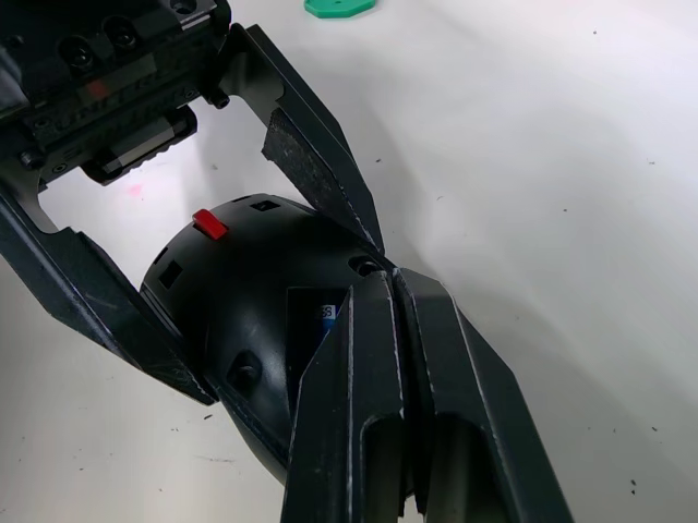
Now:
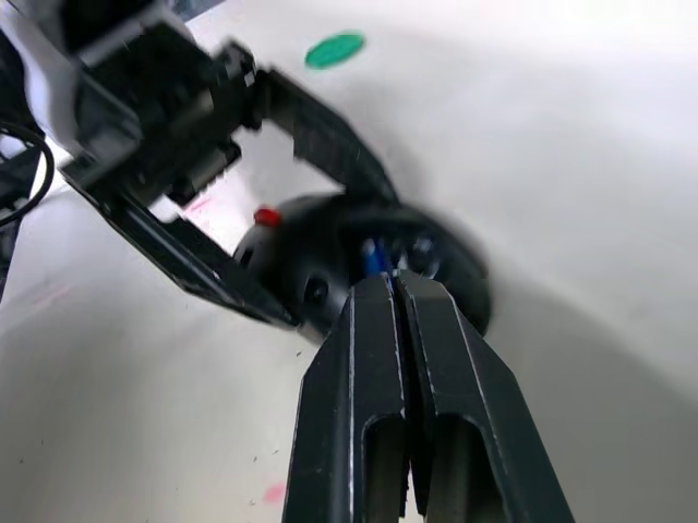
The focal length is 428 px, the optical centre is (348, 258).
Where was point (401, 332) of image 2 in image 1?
on the gripper
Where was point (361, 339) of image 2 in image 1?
on the gripper
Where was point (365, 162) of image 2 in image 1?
[352, 189]
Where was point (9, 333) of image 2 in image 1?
out of view
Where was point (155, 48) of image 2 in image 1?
out of view
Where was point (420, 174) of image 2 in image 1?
[410, 197]
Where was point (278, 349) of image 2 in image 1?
hidden
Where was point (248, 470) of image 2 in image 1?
out of view
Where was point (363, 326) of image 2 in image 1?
on the gripper
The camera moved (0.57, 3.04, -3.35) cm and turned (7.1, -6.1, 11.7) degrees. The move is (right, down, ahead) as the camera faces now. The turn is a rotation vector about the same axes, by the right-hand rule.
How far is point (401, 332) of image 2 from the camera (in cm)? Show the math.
Match in image 1: it moves with the camera, so can't triangulate
Depth by eye ≈ 7.3 cm
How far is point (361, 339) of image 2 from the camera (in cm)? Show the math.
Match in image 1: it moves with the camera, so can't triangulate
Depth by eye ≈ 6.8 cm
